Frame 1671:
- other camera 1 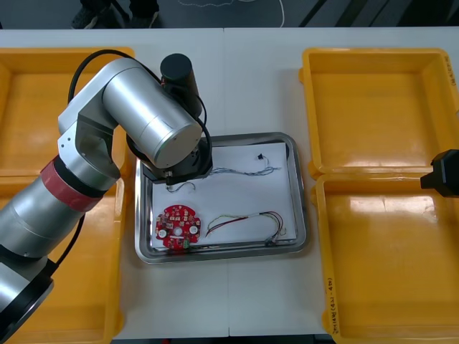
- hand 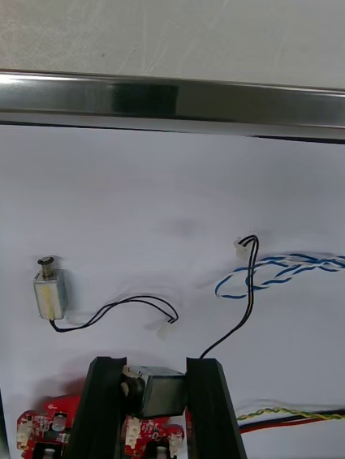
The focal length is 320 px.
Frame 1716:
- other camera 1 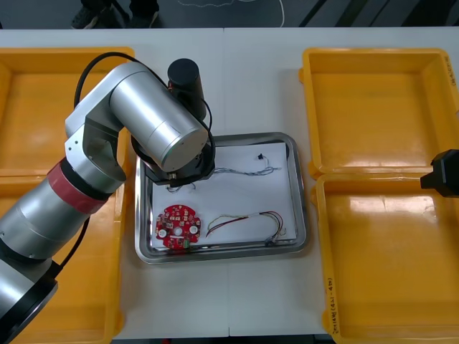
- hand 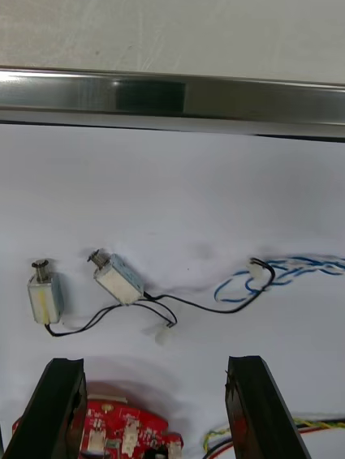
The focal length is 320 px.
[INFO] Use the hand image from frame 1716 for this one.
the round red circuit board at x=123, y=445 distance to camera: 0.166 m
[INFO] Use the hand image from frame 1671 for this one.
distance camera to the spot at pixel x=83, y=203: 0.134 m
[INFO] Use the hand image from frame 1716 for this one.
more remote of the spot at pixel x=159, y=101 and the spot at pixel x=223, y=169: The spot at pixel x=223, y=169
